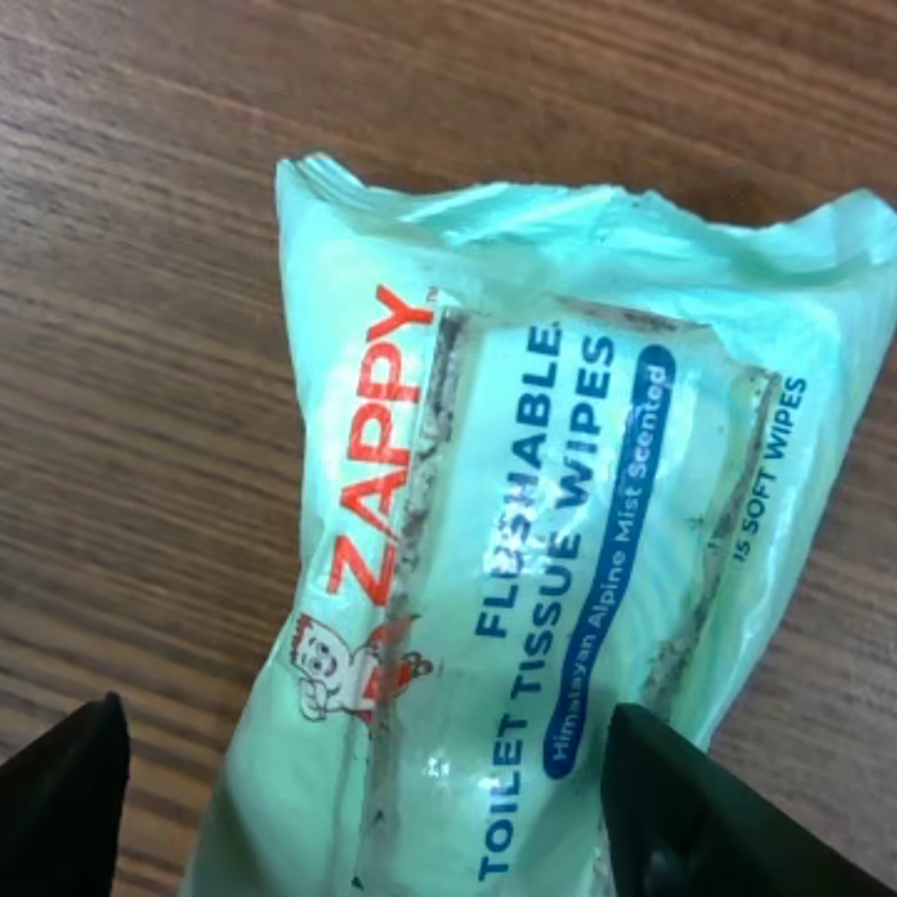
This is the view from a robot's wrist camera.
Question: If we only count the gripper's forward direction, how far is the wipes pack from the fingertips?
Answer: 5 mm.

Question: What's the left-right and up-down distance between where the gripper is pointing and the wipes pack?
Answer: Right: 23 mm, up: 45 mm.

